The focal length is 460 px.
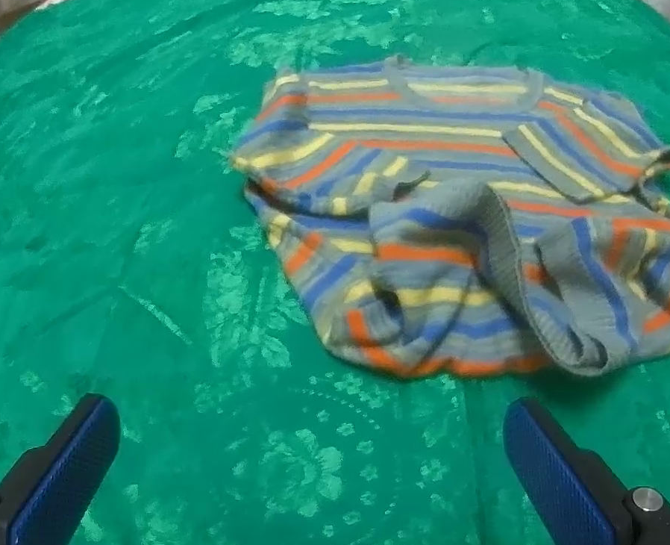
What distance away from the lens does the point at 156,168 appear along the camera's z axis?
401 millimetres

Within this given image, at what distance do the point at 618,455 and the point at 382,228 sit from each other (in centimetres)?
19.9

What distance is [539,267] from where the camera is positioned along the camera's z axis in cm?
28.5

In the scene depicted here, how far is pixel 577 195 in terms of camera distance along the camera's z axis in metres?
0.343

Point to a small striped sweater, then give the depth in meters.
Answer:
[470,221], 0.259 meters

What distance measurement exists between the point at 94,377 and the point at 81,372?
0.012m

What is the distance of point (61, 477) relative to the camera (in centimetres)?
7.5

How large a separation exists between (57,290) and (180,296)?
0.112 metres

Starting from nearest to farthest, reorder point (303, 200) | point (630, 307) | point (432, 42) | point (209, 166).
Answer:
point (630, 307) < point (303, 200) < point (209, 166) < point (432, 42)

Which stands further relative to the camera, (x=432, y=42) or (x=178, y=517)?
(x=432, y=42)

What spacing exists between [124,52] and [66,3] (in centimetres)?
61.6

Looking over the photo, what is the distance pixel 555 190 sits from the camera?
35.4 centimetres

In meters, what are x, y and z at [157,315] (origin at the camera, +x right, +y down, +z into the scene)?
(-0.121, 0.030, 0.299)

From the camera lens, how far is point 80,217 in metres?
0.369

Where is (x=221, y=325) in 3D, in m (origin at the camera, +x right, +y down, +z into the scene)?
(-0.073, 0.035, 0.292)

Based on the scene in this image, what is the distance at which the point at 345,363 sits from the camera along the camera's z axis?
0.272 m

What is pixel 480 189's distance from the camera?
25.3 cm

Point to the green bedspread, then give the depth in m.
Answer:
(133, 192), 0.382 m

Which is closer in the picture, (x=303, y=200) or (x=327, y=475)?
(x=327, y=475)
